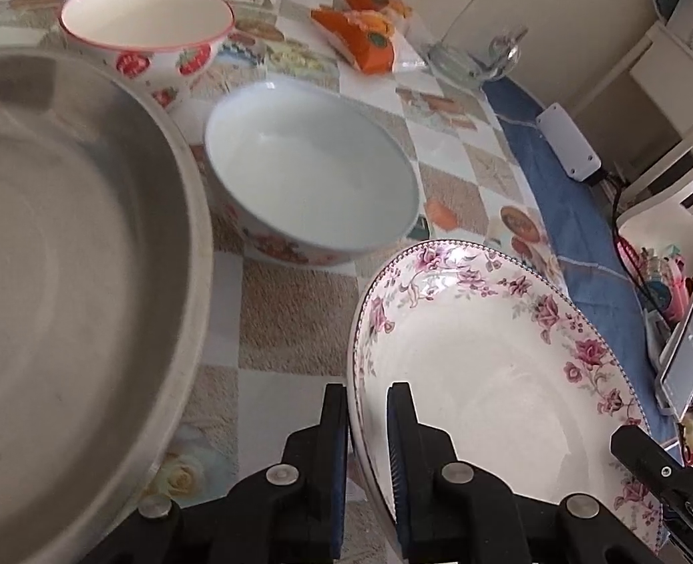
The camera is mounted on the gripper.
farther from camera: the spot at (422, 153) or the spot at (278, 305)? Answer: spot at (422, 153)
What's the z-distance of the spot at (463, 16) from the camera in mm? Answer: 418
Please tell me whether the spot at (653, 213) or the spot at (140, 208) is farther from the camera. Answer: spot at (653, 213)
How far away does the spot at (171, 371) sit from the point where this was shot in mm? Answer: 108
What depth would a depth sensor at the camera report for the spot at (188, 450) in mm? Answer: 151
